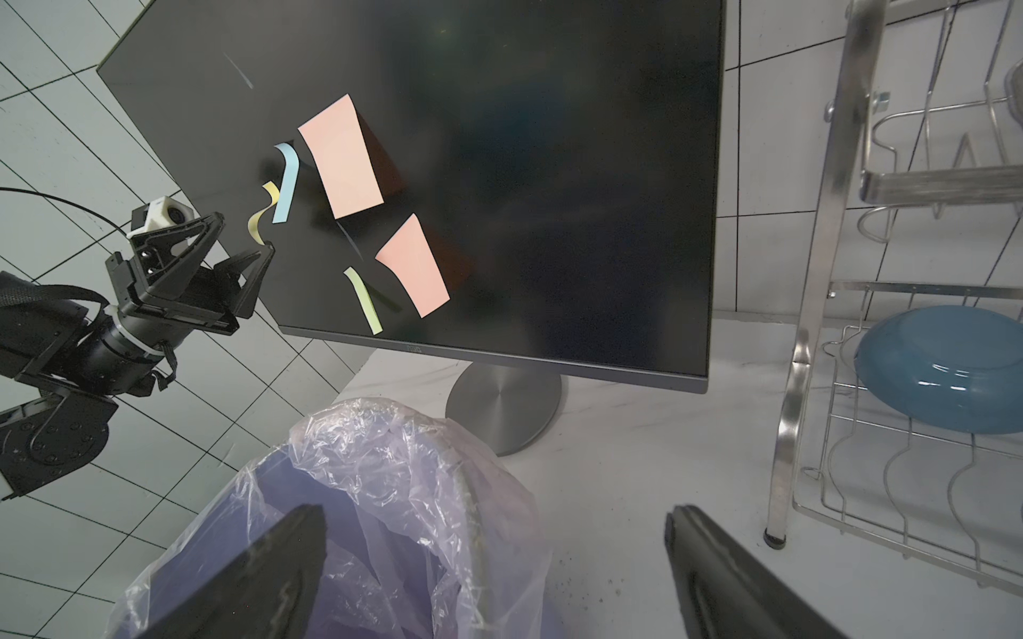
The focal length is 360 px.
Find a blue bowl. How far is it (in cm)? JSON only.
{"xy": [911, 371], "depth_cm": 30.3}
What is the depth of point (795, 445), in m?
0.264
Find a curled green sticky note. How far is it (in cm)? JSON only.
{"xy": [353, 276], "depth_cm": 40.7}
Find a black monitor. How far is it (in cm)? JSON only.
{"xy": [537, 114], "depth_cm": 21.8}
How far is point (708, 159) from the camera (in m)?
0.192
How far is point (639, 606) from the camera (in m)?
0.340
